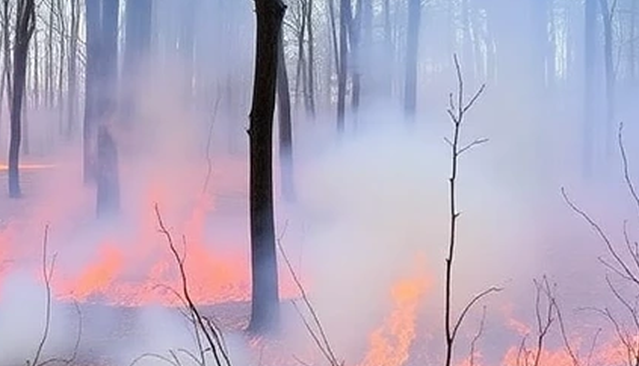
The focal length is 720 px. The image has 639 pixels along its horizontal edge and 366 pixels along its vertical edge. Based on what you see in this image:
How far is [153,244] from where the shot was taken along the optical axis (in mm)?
9766

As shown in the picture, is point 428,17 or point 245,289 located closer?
point 245,289

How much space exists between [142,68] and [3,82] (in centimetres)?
2187

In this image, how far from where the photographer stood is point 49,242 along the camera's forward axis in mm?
9760

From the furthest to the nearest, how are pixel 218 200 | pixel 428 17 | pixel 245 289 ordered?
pixel 428 17 → pixel 218 200 → pixel 245 289

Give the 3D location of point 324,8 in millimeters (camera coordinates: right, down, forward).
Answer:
(150, -8126, 33298)

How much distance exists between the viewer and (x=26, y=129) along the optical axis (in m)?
27.0

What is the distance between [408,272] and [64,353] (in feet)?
12.9

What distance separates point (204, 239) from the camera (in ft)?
33.3

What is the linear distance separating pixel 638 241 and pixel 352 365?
5.25m

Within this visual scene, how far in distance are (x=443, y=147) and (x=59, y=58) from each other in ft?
78.9

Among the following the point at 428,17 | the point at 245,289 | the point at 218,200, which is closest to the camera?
the point at 245,289

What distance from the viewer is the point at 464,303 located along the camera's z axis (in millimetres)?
8080

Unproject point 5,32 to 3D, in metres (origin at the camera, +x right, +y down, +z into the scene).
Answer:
(-11.07, -5.26, 23.63)

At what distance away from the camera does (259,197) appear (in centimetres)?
657

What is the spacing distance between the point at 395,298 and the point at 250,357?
6.71 ft

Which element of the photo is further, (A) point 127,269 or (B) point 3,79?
(B) point 3,79

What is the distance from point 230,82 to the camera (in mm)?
23973

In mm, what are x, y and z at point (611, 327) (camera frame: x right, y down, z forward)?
(2743, 1353, 7737)

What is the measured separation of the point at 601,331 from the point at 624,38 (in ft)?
83.5

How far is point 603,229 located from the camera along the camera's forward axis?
11071 millimetres

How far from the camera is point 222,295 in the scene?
27.7ft
